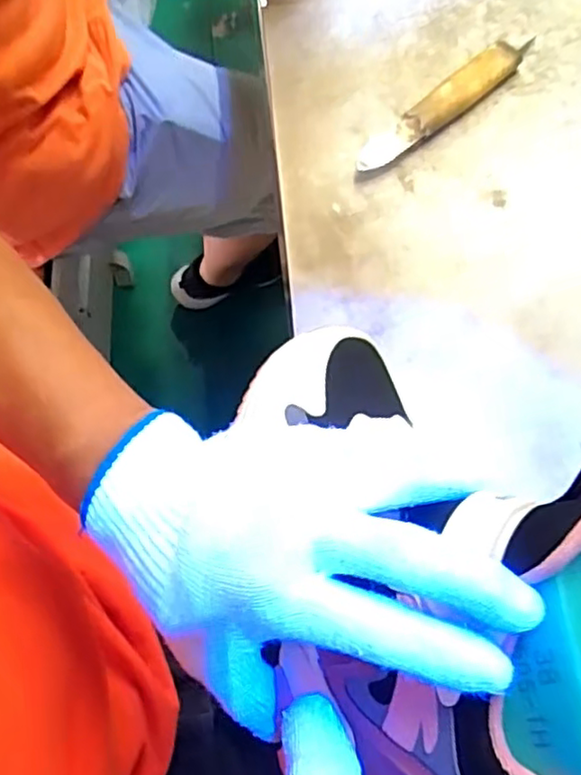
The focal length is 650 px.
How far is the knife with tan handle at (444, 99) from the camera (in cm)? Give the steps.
Endpoints: (356, 177), (530, 39)
Real span ~ 16.6 cm
Span in the image = sqrt((530 - 356)**2 + (177 - 39)**2) = 222 px
Distance = focal length * real span / span in the image = 650 * 16.6 / 222 = 48.6 cm
